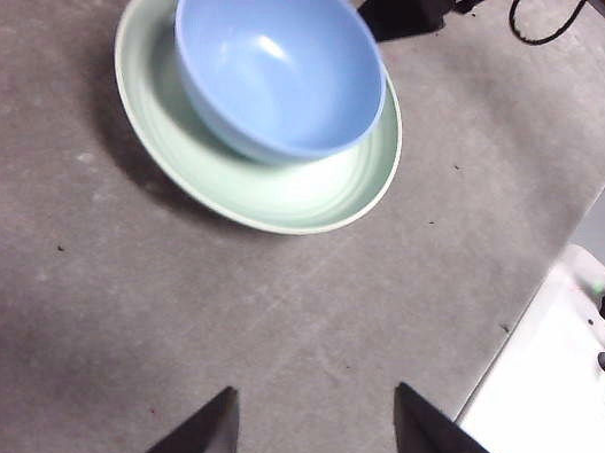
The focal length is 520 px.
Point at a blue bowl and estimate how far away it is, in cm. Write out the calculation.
Location: (282, 75)
Endpoints: (183, 81), (385, 81)
Size in pixels = 385 - 183 = 202 px
True size: about 14.7 cm
Distance from the camera = focal length * true size / size in pixels = 520 * 14.7 / 202 = 37.8 cm
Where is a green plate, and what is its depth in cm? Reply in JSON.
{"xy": [313, 197], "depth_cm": 40.2}
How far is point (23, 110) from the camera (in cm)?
33.7
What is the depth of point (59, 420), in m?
0.269
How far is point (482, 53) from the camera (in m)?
0.607
